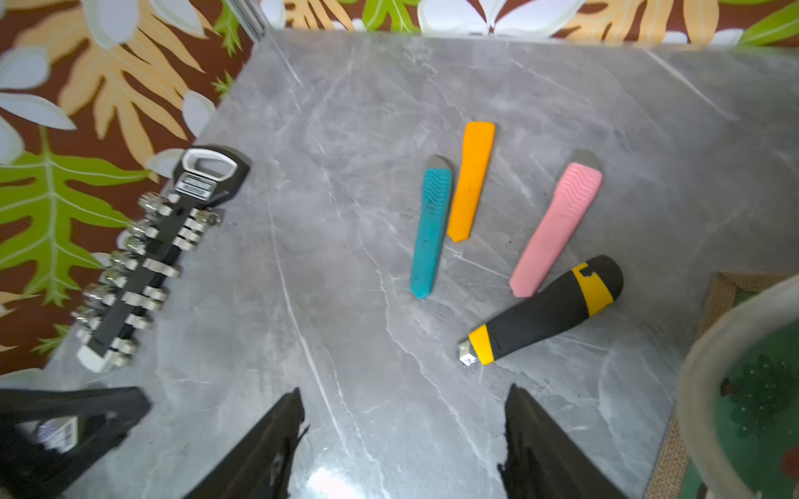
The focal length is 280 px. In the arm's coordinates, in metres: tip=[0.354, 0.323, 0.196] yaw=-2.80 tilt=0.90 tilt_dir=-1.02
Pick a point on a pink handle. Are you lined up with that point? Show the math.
Pink handle: pixel (581, 181)
Going straight down, the gripper lands at: (448, 391)
Error right in the picture ≈ 0.144 m
Error up in the picture ≈ 0.180 m
Picture right, in the arm's axes = (cos(yaw), sin(yaw)) = (cos(-2.80), sin(-2.80)) = (-0.942, -0.335)
Picture up, in the arm's axes = (-sin(yaw), cos(yaw)) = (0.335, -0.942)
Move = error right × picture right + error up × picture up = 0.144 × (-0.942, -0.335) + 0.180 × (0.335, -0.942) = (-0.075, -0.218) m
New position = tip + move = (0.354, 0.323) + (-0.075, -0.218) = (0.279, 0.105) m
Distance to move = √((-0.075)² + (-0.218)²) = 0.231 m
Lined up (within 0.02 m)? 0.231 ≥ 0.02, so no
